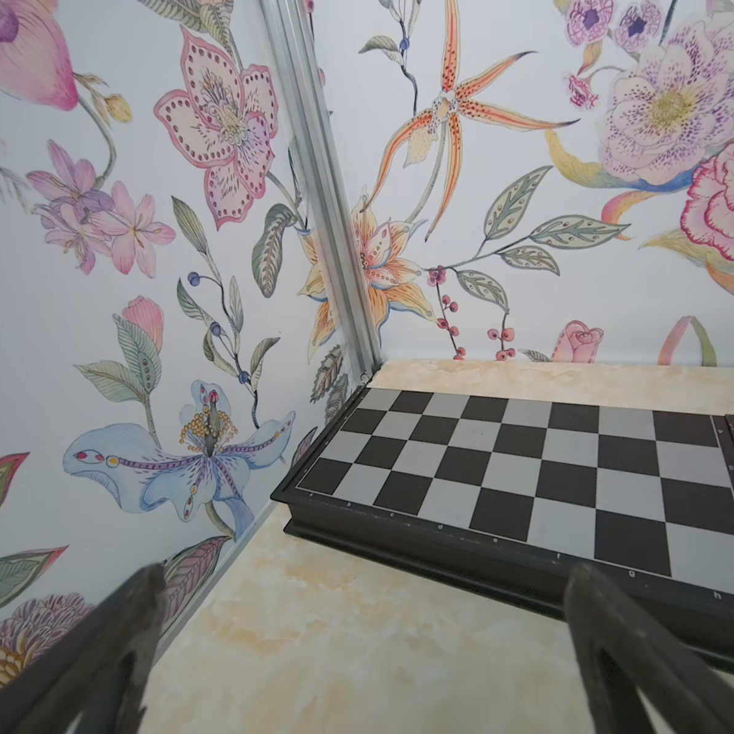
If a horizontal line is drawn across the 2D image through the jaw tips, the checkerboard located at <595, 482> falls above it.
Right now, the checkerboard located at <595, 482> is 9.2 in from the gripper tips.
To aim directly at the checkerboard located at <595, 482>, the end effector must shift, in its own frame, down.
